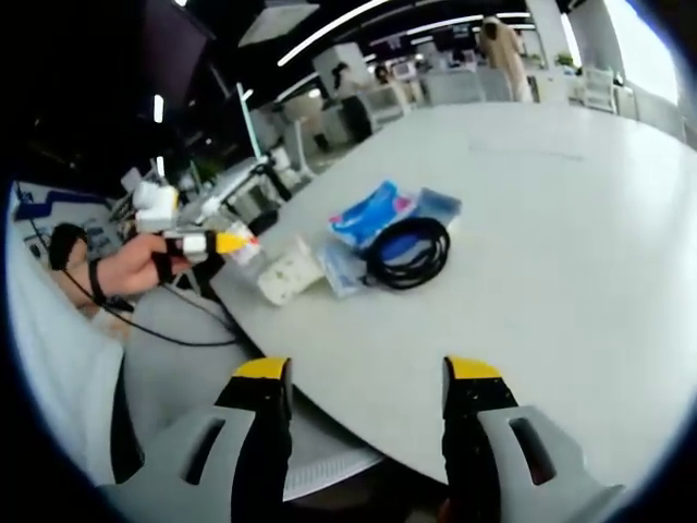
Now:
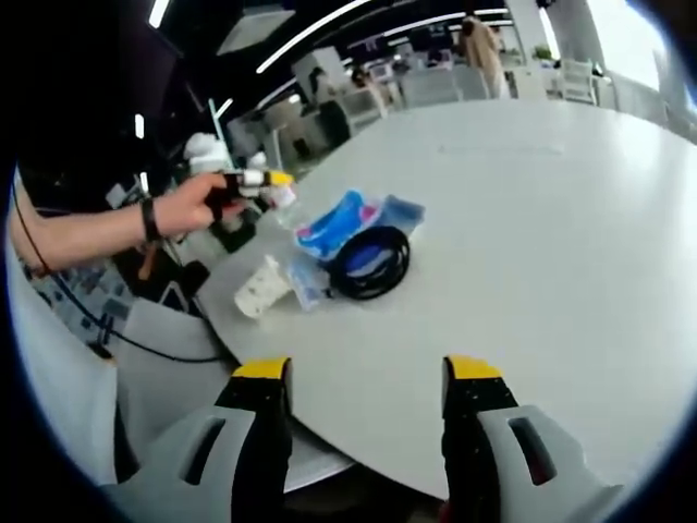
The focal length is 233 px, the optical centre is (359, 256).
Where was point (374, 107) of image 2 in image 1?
[396, 104]
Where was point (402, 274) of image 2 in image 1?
[440, 265]
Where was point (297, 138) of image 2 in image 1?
[317, 133]
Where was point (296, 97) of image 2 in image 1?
[316, 92]
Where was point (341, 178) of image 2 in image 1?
[370, 169]
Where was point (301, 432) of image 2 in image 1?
[329, 426]
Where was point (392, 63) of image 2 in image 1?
[414, 62]
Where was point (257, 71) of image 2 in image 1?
[278, 64]
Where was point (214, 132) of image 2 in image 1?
[241, 115]
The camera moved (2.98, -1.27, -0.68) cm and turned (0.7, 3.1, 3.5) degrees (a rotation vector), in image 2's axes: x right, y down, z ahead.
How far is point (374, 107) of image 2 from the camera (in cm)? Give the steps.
Same point in image 1: (396, 104)
Lens distortion: too large to triangulate
Depth ≈ 225.4 cm
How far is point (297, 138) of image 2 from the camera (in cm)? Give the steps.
Same point in image 1: (317, 133)
Lens distortion: too large to triangulate
Depth ≈ 382.8 cm
